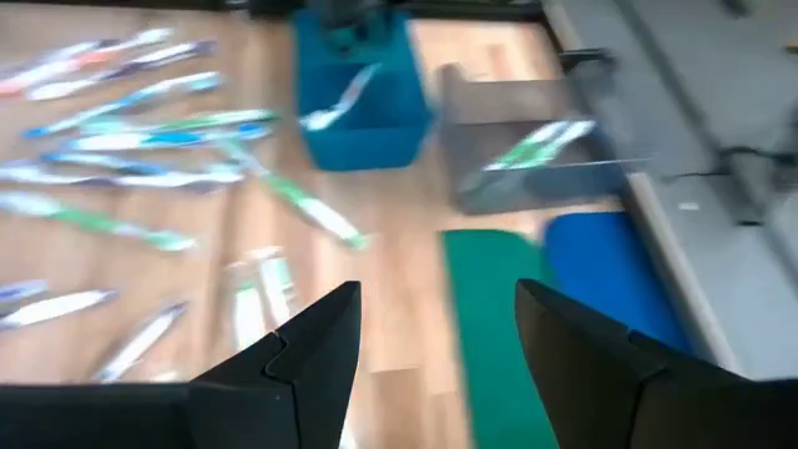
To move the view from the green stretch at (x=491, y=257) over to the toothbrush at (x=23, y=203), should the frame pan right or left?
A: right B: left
B
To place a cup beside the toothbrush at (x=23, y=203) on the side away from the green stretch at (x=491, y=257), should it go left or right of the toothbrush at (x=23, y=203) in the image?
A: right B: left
B
